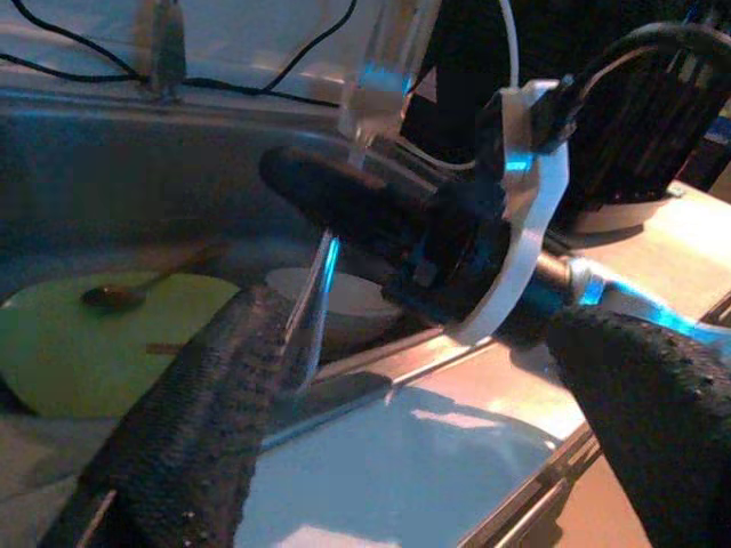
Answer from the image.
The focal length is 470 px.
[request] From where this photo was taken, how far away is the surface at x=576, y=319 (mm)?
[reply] 97 millimeters.
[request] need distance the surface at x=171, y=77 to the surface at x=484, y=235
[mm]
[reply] 401 millimeters.
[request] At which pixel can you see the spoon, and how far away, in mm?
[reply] x=115, y=295, 445 millimeters
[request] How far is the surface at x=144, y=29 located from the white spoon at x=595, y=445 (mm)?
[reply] Not in the image.
